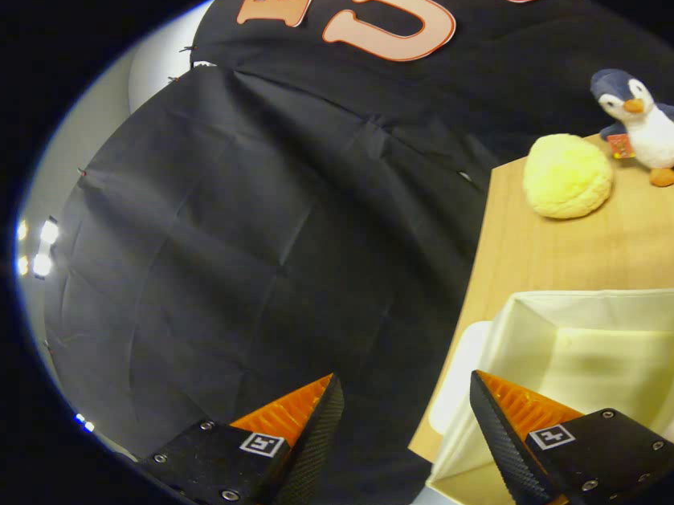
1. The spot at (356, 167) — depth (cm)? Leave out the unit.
85.2
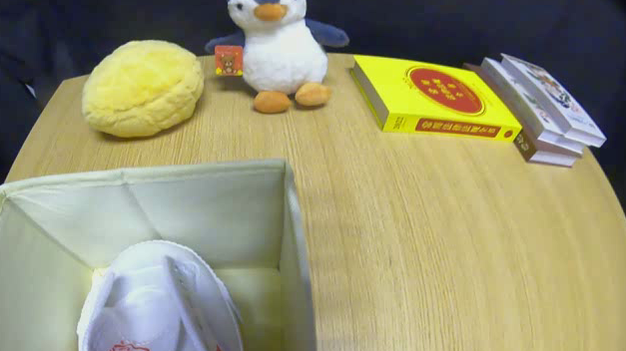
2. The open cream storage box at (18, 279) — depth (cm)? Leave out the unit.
14.1
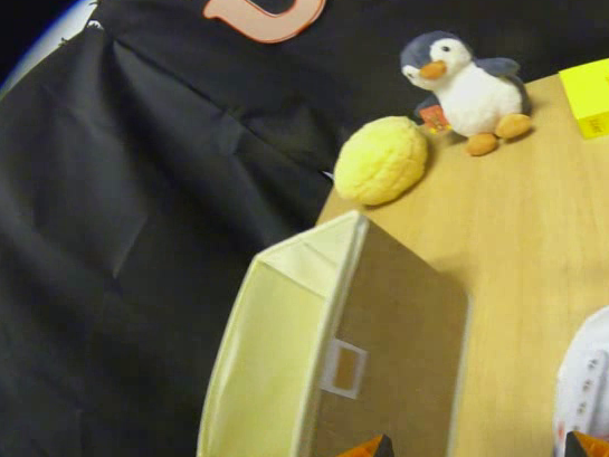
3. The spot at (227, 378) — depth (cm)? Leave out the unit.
36.4
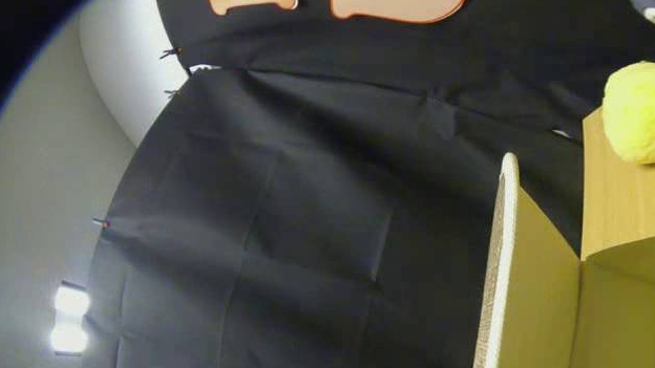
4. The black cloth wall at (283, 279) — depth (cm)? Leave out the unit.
90.5
